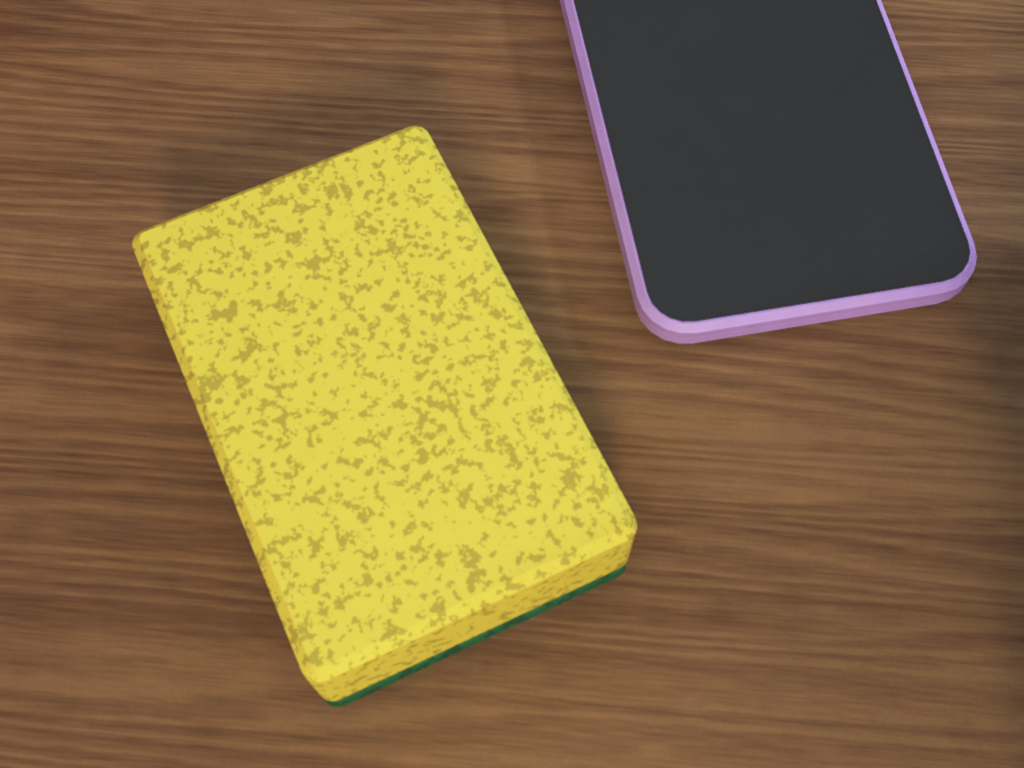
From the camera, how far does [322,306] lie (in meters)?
0.240

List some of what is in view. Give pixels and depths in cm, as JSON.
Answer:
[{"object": "sponge", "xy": [382, 414], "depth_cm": 23.0}]

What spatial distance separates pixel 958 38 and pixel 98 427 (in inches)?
8.78

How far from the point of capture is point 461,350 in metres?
0.236

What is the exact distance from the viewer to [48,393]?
0.865 feet

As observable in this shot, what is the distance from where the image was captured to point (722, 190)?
274 mm

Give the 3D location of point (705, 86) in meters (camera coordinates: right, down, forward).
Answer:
(0.045, -0.069, 0.286)

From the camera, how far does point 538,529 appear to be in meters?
0.221

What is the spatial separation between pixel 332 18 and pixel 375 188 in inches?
3.00

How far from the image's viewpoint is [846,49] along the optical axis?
0.952ft

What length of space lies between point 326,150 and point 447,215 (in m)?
0.055

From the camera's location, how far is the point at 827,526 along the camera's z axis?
0.251 meters

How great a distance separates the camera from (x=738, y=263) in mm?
267

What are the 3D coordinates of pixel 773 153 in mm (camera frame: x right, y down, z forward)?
(59, -52, 278)

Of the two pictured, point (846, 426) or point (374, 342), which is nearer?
point (374, 342)

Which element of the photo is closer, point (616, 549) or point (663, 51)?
point (616, 549)

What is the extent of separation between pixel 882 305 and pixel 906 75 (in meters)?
0.061

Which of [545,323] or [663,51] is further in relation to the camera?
[663,51]
